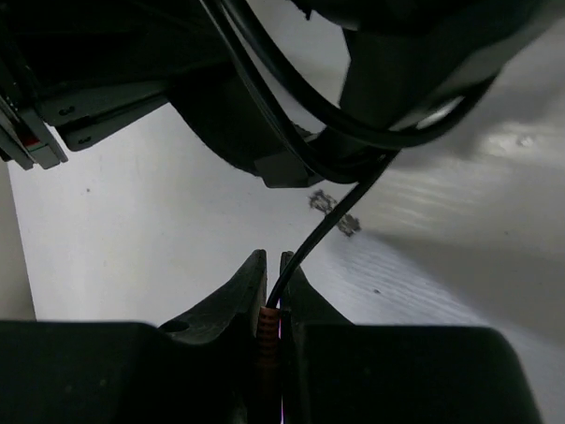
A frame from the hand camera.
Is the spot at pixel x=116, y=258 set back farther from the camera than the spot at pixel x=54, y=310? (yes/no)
no

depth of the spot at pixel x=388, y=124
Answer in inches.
3.0

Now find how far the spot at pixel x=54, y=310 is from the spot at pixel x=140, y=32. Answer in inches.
19.4

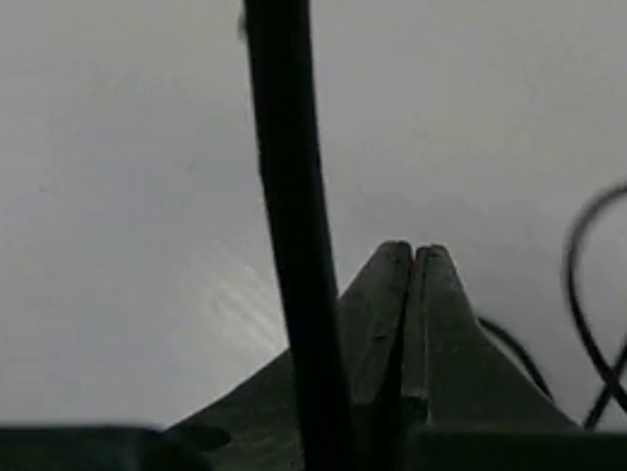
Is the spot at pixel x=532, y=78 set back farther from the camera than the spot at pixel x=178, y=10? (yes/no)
no

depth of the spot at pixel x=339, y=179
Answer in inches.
13.7

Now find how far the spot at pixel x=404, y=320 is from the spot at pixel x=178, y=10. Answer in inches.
12.6

